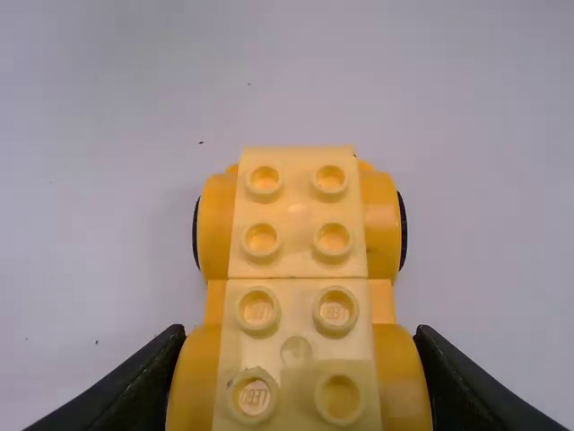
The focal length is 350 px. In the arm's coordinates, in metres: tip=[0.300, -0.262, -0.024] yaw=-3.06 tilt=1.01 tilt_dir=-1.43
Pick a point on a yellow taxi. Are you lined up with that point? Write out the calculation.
Yellow taxi: at (298, 212)
Spot straight below the gripper: (296, 346)
Error right in the image ≈ 0.003 m
Error up in the image ≈ 0.025 m
Image right, in the arm's axes = (cos(yaw), sin(yaw)) = (cos(-3.06), sin(-3.06)) = (-0.997, -0.082)
Image up, in the arm's axes = (-sin(yaw), cos(yaw)) = (0.082, -0.997)
Move = error right × image right + error up × image up = 0.003 × (-0.997, -0.082) + 0.025 × (0.082, -0.997) = (-0.001, -0.025) m
Target = tip + move = (0.300, -0.262) + (-0.001, -0.025) = (0.299, -0.287) m
Distance to move = √((-0.001)² + (-0.025)²) = 0.025 m
Lined up (within 0.02 m)? 0.025 ≥ 0.02, so no
